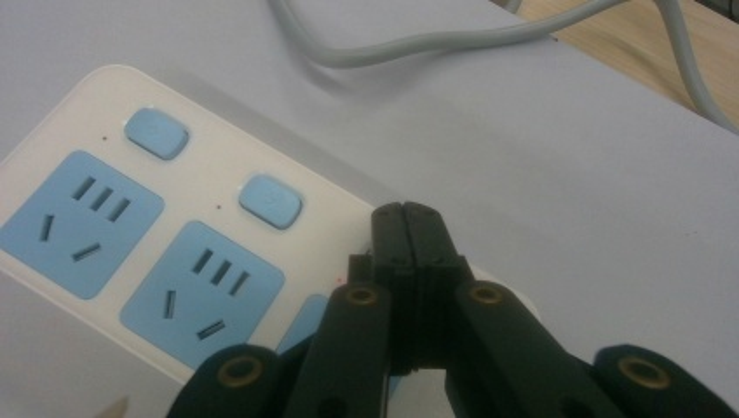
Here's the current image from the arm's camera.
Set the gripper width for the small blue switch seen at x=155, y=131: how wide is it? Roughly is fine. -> Just about 12 mm.
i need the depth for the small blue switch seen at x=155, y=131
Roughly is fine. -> About 116 mm.
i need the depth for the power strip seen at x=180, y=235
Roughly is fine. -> Close to 109 mm.
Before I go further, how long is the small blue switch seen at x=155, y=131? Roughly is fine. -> 19 mm end to end.
